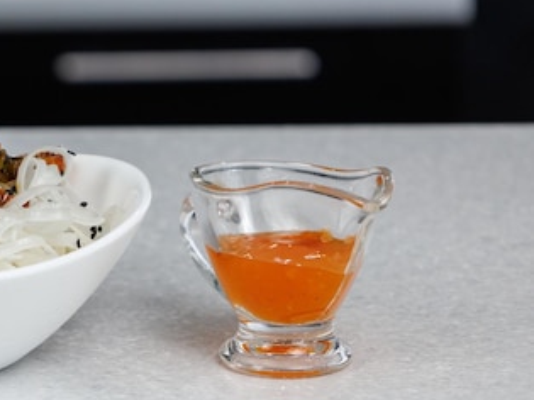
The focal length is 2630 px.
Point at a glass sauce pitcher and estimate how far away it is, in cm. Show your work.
Pixel: (282, 255)
Edges: (282, 161), (285, 377)
Apparent span = sqrt((285 - 282)^2 + (377 - 161)^2) = 216 px
Actual span: about 6.7 cm
Depth = focal length * actual span / apparent span = 2630 * 6.7 / 216 = 81.6 cm
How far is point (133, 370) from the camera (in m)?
0.82
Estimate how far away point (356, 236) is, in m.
0.81
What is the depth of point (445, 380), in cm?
80.4
